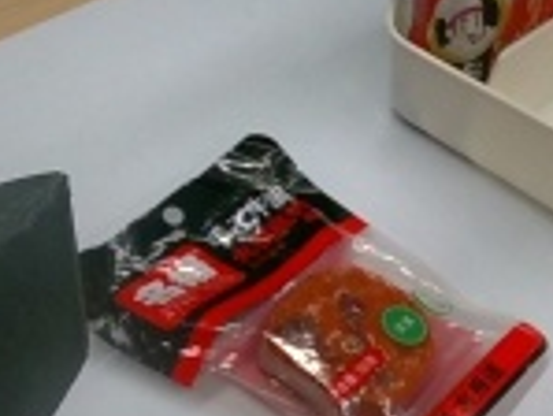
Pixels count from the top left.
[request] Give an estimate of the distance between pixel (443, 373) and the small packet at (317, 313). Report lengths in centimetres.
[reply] 5.0
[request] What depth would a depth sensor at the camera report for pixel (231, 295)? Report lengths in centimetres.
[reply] 30.1
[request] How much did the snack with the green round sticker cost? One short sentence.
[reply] I can't tell its cost from the photo.
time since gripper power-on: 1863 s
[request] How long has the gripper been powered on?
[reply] 1863 s
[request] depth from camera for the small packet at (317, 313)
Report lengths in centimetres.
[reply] 29.2
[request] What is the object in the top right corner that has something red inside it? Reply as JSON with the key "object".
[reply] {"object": "cream-coloured open bin or tray"}
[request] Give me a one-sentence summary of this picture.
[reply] A black and red snack package with a clear window lies on a pale surface, with a dark object at the left edge and part of a cream bin holding a red printed item at the top right.
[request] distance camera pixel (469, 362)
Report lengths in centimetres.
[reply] 28.7
